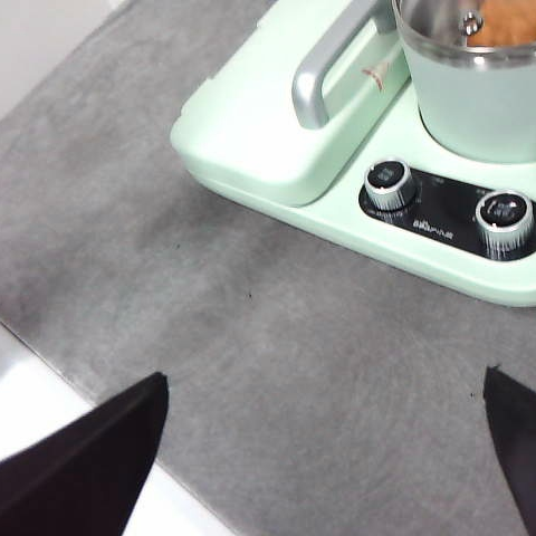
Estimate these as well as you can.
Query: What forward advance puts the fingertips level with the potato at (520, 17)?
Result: 23.3 centimeters
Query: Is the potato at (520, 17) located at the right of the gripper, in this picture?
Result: Yep
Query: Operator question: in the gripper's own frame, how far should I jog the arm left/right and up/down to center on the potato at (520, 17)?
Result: 11.8 centimeters to the right, then 10.2 centimeters up
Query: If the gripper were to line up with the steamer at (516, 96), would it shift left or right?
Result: Right
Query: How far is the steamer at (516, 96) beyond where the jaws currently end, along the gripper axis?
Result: 21.0 centimeters
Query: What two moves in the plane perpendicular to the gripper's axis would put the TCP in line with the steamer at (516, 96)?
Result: 11.3 centimeters to the right, then 5.8 centimeters up
